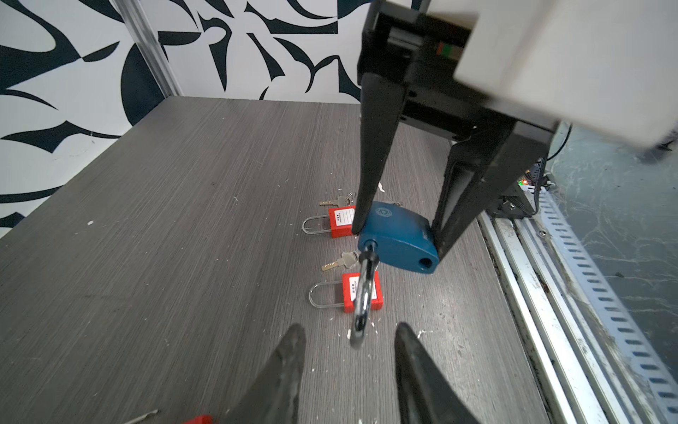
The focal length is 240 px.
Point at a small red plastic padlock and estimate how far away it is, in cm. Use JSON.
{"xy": [341, 223], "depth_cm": 34.3}
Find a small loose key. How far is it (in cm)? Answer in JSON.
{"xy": [339, 261], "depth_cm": 32.4}
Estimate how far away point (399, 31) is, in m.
0.106
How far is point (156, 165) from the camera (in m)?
0.451
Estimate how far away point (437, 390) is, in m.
0.062
